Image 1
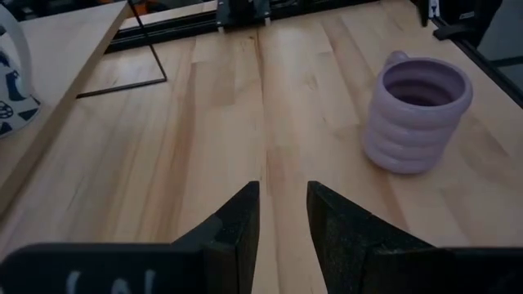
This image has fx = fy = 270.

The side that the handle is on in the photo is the left.
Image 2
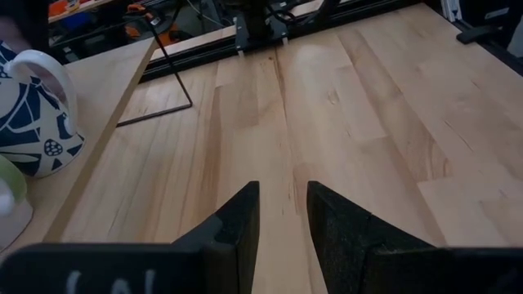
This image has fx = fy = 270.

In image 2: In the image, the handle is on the left.
